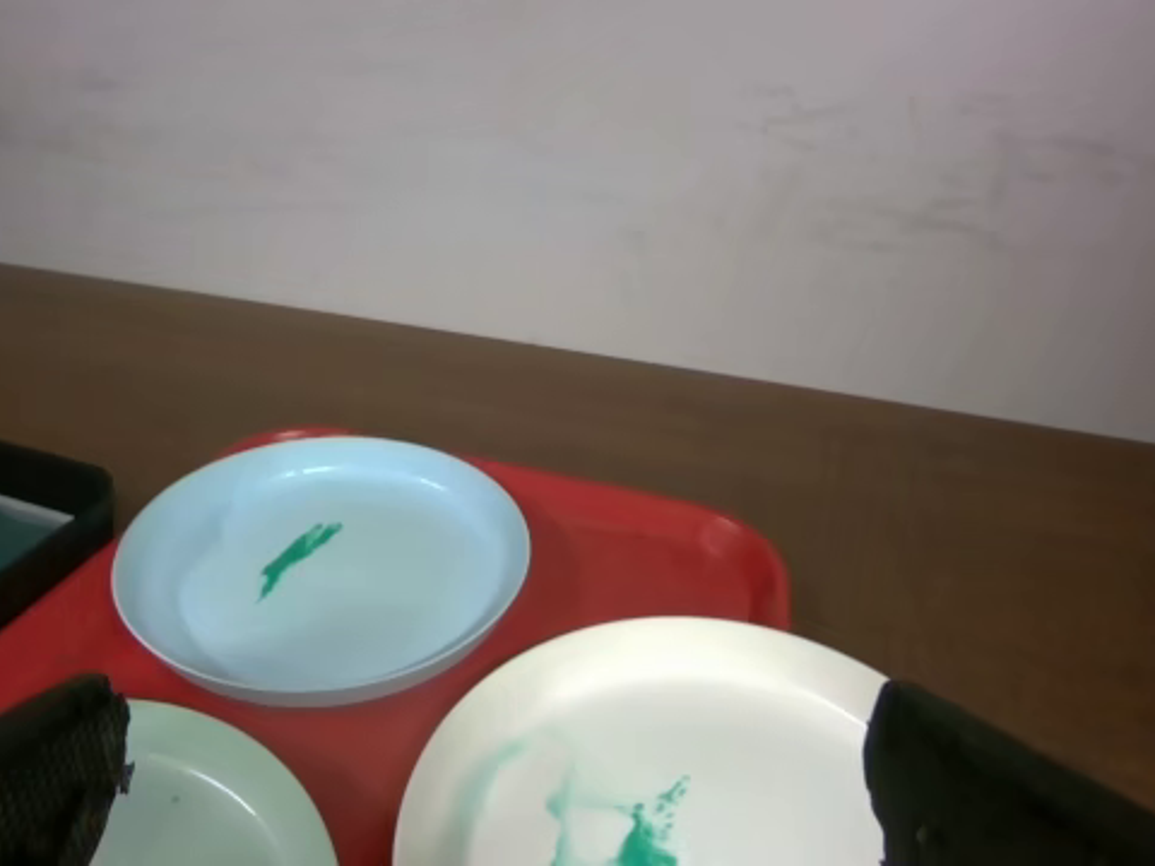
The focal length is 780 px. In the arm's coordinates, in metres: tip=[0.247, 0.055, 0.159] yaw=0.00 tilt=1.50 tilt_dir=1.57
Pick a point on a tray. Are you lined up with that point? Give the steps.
Tray: pixel (643, 559)
Where the gripper would land if lowered vertically: below the picture
Error right in the picture ~ 0.083 m
Error up in the picture ~ 0.252 m
Picture right, in the arm's axes = (cos(yaw), sin(yaw)) = (cos(0.00), sin(0.00)) = (1.000, 0.000)
Picture up, in the arm's axes = (-sin(yaw), cos(yaw)) = (0.000, 1.000)
Move = error right * picture right + error up * picture up = 0.083 * (1.000, 0.000) + 0.252 * (0.000, 1.000) = (0.083, 0.252) m
Goal = tip + move = (0.247, 0.055) + (0.083, 0.252) = (0.330, 0.307) m
Distance to move = sqrt(0.083**2 + 0.252**2) = 0.265 m
Lined up (within 0.02 m)? 0.265 >= 0.02, so no
